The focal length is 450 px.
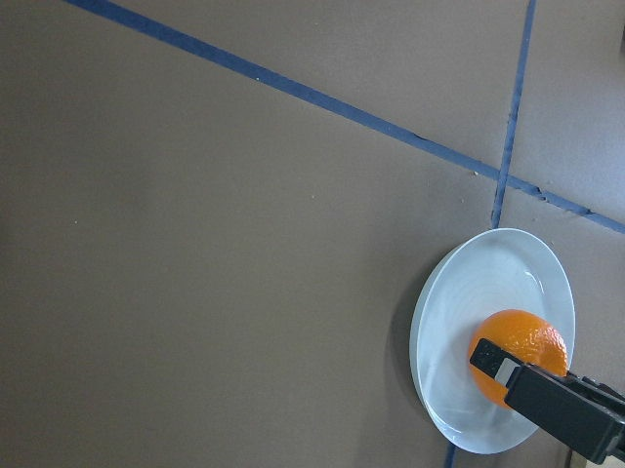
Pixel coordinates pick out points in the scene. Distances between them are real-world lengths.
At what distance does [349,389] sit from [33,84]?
27.6cm

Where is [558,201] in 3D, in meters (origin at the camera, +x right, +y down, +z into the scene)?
(0.235, -0.034, 0.435)

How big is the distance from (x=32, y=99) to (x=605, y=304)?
1.750ft

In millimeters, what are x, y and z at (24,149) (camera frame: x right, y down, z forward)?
(-151, -46, 238)

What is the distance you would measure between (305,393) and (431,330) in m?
0.114

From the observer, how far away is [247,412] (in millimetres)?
297

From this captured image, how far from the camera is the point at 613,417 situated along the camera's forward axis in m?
0.263

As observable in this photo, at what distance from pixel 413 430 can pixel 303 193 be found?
0.686 ft

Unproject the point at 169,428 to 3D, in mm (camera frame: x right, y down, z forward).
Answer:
(-87, 116, 274)

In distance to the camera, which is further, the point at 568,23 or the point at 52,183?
the point at 568,23

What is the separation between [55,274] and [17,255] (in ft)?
0.067

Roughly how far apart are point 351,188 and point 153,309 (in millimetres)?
156

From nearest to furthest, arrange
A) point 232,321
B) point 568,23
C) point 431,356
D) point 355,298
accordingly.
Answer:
point 232,321 < point 355,298 < point 431,356 < point 568,23

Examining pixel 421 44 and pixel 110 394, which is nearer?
pixel 110 394

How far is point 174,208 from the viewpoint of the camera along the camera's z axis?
0.273m

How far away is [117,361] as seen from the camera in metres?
0.261

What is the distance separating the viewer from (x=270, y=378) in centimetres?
30.4

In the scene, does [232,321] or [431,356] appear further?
[431,356]

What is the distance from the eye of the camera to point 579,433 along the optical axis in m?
0.272

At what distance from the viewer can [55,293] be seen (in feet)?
0.805

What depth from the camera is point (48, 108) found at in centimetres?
24.2

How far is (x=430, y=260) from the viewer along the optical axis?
0.364 metres

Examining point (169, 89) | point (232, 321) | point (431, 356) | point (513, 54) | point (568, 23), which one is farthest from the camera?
point (568, 23)
